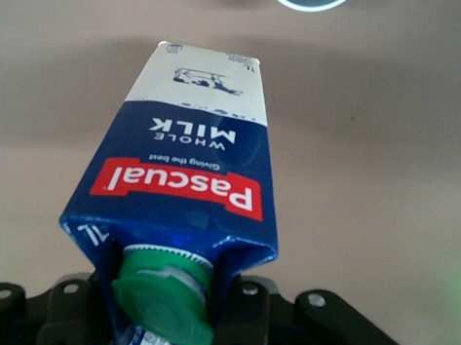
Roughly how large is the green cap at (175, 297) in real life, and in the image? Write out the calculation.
Actual size ≈ 2.9 cm
Edge pixels: (121, 267), (207, 315)
Size in the image = √((207 − 121)² + (315 − 267)²) = 98 px
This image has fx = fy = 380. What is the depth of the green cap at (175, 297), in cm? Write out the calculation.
Distance = focal length × actual size / size in the image = 380 × 2.9 / 98 = 11.2 cm
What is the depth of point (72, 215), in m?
0.108
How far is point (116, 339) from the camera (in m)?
0.119
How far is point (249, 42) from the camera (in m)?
0.367
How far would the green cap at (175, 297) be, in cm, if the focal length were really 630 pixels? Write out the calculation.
Distance = focal length × actual size / size in the image = 630 × 2.9 / 98 = 18.6 cm
